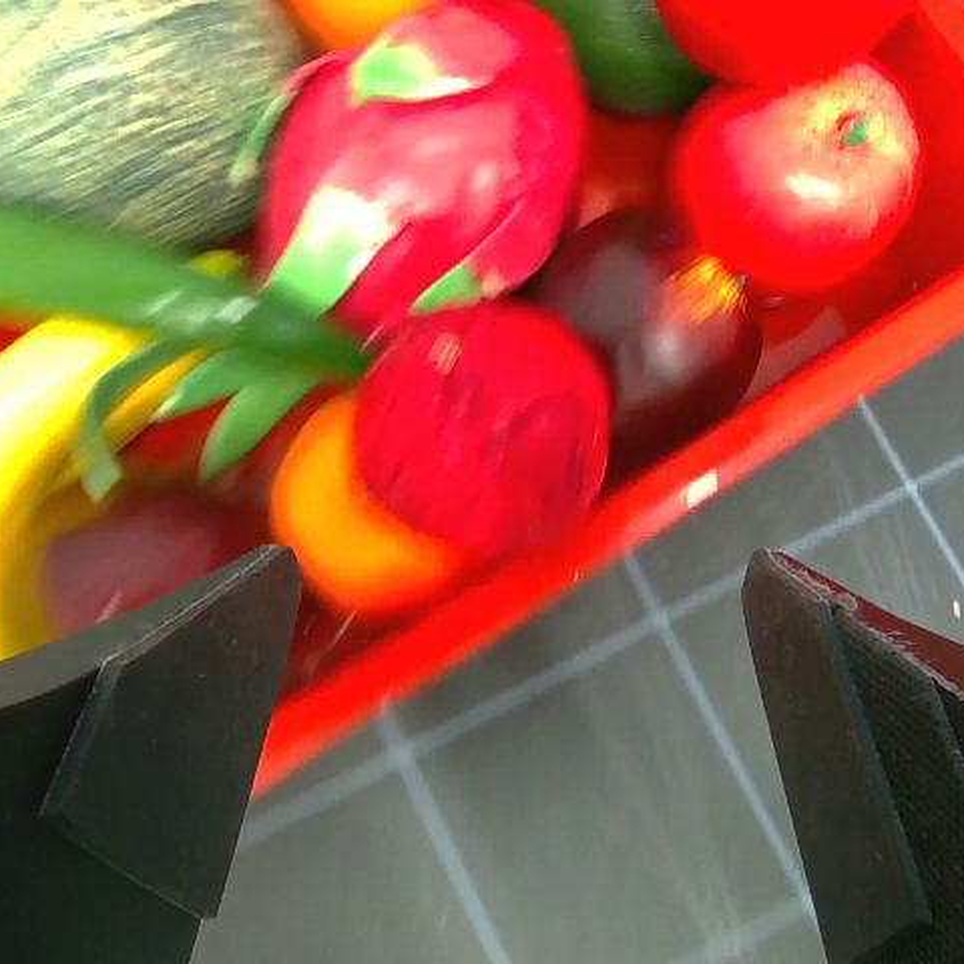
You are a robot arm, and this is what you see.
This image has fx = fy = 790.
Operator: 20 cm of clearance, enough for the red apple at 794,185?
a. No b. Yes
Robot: b
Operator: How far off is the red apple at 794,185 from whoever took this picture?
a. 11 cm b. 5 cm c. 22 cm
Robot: c
